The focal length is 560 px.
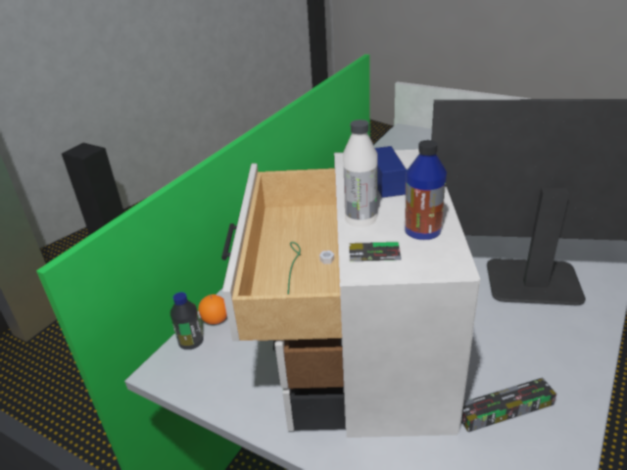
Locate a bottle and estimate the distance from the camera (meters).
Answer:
(425,194), 0.904 meters

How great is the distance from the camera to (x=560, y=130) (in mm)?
1190

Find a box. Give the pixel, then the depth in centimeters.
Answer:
(506, 404), 107.9 centimeters

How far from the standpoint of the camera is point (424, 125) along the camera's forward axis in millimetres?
2247

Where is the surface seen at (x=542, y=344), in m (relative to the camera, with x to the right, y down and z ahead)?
(0.512, 0.245, 1.251)

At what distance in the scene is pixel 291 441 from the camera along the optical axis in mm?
1082

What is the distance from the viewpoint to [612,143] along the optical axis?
1.189 meters

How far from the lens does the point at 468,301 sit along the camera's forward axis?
0.881 m

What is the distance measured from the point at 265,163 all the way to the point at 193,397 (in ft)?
2.681

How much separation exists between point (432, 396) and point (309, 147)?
3.820 feet

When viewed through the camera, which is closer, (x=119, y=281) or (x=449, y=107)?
(x=449, y=107)

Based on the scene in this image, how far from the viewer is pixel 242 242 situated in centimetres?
102.5

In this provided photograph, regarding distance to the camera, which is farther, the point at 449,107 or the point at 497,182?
the point at 497,182

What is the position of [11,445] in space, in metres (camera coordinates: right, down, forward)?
(-0.362, 0.252, 0.669)

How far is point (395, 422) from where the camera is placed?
1053 millimetres

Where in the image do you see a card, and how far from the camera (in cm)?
(374, 252), 93.5 cm

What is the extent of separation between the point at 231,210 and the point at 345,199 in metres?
0.733

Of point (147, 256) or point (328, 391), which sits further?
point (147, 256)

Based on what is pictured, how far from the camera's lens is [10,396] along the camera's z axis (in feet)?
7.711

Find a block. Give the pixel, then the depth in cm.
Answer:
(390, 172), 105.0 cm

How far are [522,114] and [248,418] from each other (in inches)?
33.56
